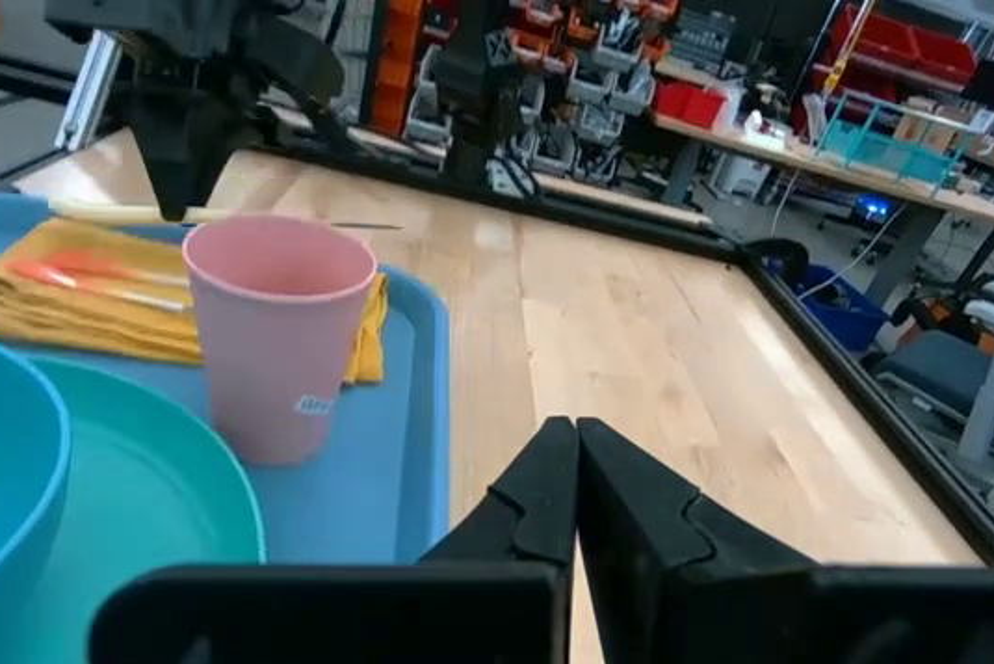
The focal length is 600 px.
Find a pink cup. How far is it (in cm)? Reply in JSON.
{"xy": [283, 272], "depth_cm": 29.0}
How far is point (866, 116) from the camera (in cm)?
242.1
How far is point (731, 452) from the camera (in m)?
0.415
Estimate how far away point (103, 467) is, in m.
0.256
